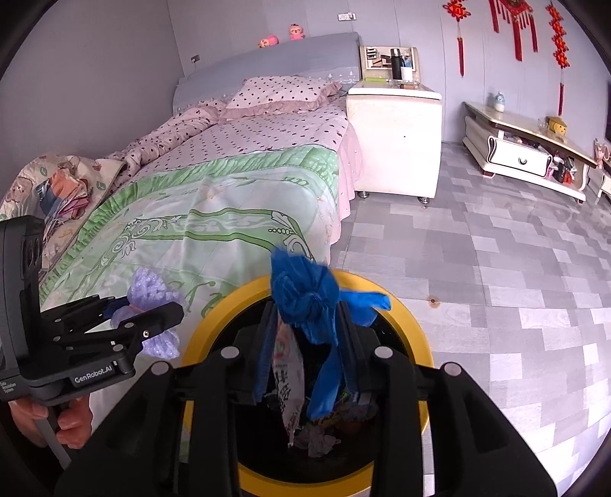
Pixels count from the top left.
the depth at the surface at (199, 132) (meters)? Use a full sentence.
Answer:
The estimated depth of the surface at (199, 132) from the camera is 1.495 meters.
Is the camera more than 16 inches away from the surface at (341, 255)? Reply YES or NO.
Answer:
YES.
